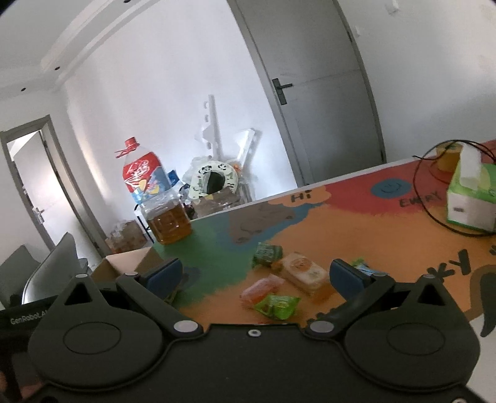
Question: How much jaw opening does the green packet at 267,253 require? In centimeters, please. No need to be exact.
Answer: I'd estimate 5cm.

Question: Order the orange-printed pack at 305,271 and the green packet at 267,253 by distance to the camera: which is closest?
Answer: The orange-printed pack, I think.

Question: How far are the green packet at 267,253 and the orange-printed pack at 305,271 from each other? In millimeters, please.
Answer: 79mm

